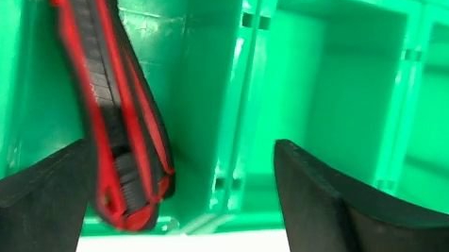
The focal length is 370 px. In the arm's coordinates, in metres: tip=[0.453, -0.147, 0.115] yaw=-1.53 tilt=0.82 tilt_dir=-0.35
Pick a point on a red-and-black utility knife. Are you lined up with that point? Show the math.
Red-and-black utility knife: pixel (109, 91)
Going straight down, the gripper lands at: (148, 122)
Offset right in the image ~ -0.021 m
Offset up in the image ~ 0.018 m
Image right, in the arm's axes = (cos(yaw), sin(yaw)) = (cos(-1.53), sin(-1.53)) = (0.041, -0.999)
Image up, in the arm's axes = (-sin(yaw), cos(yaw)) = (0.999, 0.041)
Move = offset right * image right + offset up * image up = -0.021 * (0.041, -0.999) + 0.018 * (0.999, 0.041) = (0.017, 0.022) m
Goal = tip + move = (0.453, -0.147) + (0.017, 0.022) = (0.470, -0.125) m
Distance to move = sqrt(0.017**2 + 0.022**2) = 0.028 m
Lined up (within 0.02 m)? 0.028 >= 0.02, so no
